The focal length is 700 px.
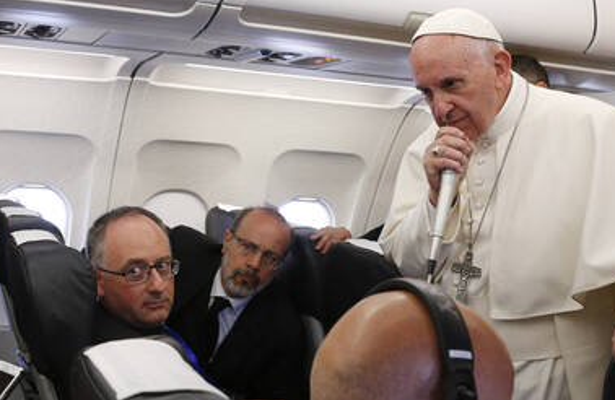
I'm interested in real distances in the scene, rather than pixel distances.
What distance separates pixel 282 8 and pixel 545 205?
4.21 feet

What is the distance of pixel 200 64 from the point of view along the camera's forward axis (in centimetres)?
392

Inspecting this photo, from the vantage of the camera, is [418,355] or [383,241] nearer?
[418,355]

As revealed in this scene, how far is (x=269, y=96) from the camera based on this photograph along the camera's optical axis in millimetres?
4670

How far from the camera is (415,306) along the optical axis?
3.40ft

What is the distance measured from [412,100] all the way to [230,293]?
2.34 metres

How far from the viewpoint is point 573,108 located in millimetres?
2338

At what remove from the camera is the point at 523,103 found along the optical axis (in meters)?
2.39

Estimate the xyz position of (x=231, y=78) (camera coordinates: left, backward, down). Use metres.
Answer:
(0.50, -4.57, -0.79)

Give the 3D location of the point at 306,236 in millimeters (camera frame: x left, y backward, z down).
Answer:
(13, -3522, 185)

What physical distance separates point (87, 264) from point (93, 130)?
7.08 feet

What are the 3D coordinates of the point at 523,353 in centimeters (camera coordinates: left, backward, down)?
(-65, -224, 47)

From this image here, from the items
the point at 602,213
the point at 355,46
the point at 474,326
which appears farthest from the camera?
the point at 355,46

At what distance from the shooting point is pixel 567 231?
7.37 ft

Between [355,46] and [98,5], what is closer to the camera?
[98,5]

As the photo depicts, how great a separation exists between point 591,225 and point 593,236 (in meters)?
0.04

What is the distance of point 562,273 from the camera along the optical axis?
223 centimetres

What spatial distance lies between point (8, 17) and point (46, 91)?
4.53 feet

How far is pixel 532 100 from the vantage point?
2.40 meters

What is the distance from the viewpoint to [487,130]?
2.41m

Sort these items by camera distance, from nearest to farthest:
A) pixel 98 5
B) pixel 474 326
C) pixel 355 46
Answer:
pixel 474 326 → pixel 98 5 → pixel 355 46

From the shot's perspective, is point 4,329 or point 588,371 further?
point 4,329

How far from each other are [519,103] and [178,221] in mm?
2864
